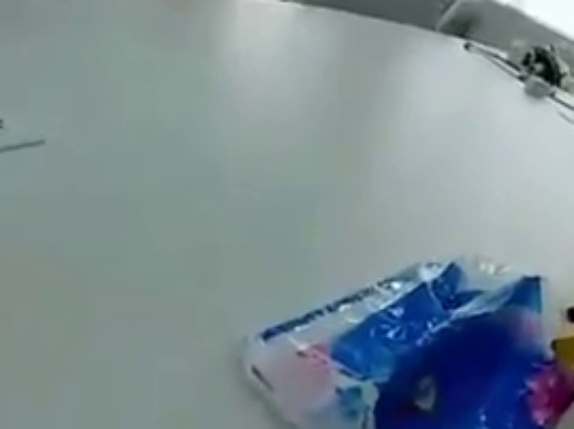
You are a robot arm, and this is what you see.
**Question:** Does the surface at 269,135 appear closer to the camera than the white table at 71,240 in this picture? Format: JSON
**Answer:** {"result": false}

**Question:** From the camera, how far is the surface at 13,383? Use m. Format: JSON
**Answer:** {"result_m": 0.14}

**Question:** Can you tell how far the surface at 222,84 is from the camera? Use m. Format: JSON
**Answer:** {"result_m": 0.42}

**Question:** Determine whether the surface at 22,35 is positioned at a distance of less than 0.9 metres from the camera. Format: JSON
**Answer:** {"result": true}

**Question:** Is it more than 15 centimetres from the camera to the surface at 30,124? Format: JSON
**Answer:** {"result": true}

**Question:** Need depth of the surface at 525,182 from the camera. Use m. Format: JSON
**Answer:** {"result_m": 0.41}

